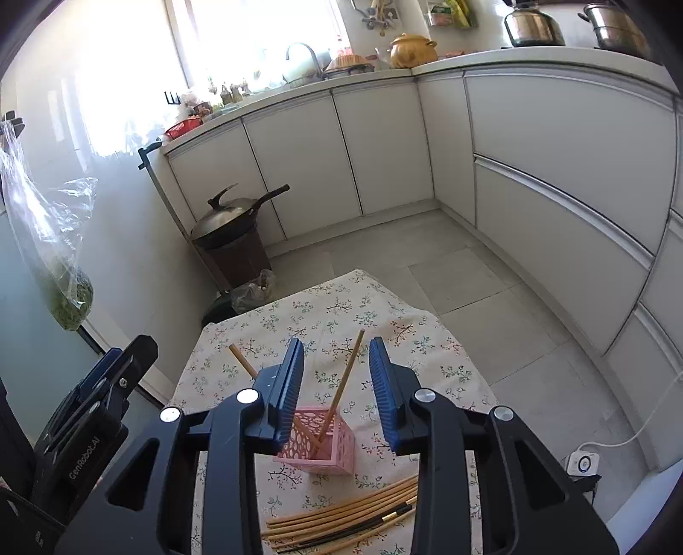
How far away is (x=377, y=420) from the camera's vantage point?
1.165ft

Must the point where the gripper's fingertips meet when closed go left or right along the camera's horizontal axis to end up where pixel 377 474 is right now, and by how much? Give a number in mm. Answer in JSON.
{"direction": "right", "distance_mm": 54}

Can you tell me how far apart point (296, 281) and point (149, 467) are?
3.712ft

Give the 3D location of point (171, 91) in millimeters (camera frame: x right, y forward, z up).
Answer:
(-949, 973, 1093)

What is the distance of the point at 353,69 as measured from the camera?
3.206ft

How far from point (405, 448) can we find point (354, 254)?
3.855ft

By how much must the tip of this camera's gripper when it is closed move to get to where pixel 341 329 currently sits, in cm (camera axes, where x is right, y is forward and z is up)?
(0.7, 38.2, -5.6)

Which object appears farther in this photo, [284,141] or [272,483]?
[284,141]

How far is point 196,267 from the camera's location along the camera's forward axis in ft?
3.52

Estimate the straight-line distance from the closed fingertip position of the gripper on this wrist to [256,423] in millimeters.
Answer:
65

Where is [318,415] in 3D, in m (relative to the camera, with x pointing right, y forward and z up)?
(-0.024, 0.303, -0.169)

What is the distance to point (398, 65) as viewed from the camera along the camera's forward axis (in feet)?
2.86

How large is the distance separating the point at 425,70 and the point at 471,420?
1186 millimetres

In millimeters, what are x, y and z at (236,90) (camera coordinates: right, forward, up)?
(-640, 1253, 1221)

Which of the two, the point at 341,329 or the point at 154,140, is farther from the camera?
the point at 154,140

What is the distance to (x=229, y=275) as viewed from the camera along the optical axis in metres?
1.08

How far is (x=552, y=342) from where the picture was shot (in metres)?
0.58

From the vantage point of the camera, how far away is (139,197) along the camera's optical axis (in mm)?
731

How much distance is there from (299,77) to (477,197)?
45.27 inches

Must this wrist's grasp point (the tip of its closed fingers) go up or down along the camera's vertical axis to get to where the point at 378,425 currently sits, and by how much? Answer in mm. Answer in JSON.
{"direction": "down", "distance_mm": 177}

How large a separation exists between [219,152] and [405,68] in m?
0.92

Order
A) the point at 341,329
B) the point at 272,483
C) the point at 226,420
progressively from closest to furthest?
the point at 226,420 < the point at 272,483 < the point at 341,329

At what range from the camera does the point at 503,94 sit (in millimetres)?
486

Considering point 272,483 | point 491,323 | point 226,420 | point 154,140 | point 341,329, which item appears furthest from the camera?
point 154,140

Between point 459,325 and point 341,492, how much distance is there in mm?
630

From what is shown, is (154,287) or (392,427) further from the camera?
(154,287)

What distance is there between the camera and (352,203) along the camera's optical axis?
4.105 feet
